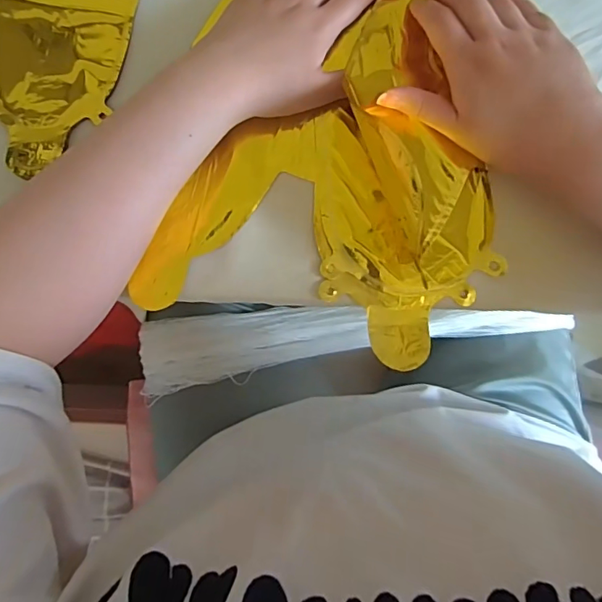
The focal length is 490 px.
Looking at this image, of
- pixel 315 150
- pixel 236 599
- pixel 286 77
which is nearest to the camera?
pixel 236 599

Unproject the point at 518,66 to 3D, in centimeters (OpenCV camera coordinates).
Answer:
(13.4, -14.6, 28.0)

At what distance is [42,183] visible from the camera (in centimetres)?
27.6

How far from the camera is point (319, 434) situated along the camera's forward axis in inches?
17.58

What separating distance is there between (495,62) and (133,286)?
0.908 feet

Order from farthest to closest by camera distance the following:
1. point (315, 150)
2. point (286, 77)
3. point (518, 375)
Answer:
point (518, 375) > point (315, 150) > point (286, 77)

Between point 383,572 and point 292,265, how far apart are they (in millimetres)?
174

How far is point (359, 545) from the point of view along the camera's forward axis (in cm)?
30.2

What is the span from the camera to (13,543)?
26.1cm

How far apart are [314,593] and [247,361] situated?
284 millimetres

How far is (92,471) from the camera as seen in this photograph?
66.4 centimetres

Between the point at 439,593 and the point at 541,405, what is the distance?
0.337 metres

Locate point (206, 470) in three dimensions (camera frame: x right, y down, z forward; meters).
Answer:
(-0.074, 0.121, 0.407)

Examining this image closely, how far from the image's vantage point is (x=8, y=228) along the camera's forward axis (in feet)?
0.901

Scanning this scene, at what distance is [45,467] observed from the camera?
0.947 feet

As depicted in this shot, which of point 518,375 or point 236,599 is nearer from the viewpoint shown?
point 236,599

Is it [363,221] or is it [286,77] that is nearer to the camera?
[286,77]

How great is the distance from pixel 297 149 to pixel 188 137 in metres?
0.085

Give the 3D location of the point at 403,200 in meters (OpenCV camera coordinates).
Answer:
(0.072, -0.075, 0.338)

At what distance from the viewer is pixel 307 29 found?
296 mm

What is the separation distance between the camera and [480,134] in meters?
0.299

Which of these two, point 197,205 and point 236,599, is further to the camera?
point 197,205

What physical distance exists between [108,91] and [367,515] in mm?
326
